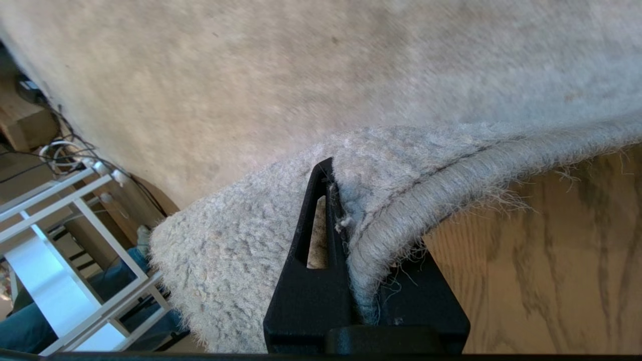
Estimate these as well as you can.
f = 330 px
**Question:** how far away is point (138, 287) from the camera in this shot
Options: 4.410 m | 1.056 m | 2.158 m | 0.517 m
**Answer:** 1.056 m

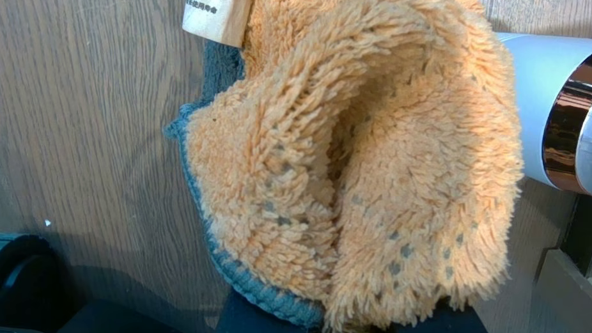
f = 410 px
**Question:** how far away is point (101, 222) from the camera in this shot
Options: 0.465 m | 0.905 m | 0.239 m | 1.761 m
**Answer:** 0.465 m

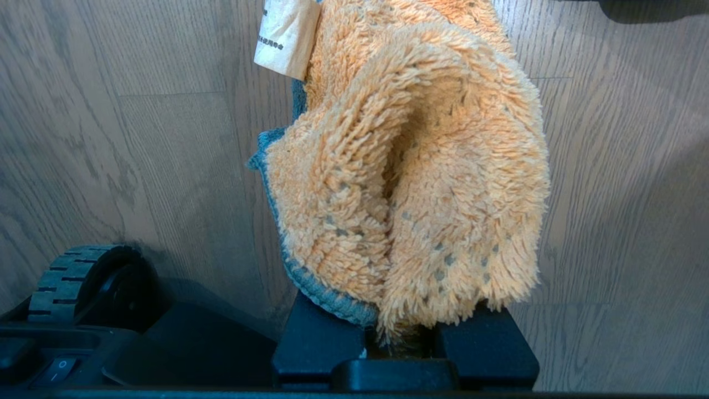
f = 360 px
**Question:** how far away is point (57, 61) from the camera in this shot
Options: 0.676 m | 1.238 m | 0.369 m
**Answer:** 0.369 m

